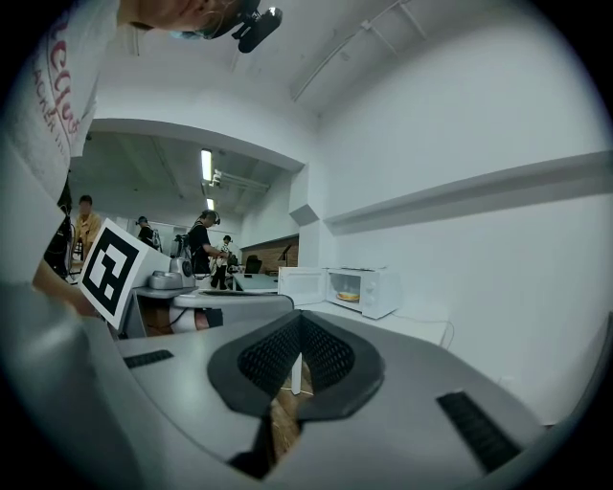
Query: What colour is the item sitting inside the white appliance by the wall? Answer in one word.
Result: Yellow
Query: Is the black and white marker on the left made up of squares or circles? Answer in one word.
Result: Squares
Query: Is the distance from the camera to point (x=343, y=151) smaller than the distance from the camera to the door located at (x=301, y=284)? Return a boolean.
Result: False
Query: Would you say the microwave located at (x=369, y=288) or the spot located at (x=348, y=297) is farther from the camera? Tell me briefly.
Result: I think the spot located at (x=348, y=297).
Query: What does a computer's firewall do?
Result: Blocks unwanted network traffic
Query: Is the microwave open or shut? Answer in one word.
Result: Open
Query: Given point (x=349, y=181) and point (x=185, y=228), return the one closer to the camera. Tell me briefly.
Result: Looks like point (x=349, y=181).
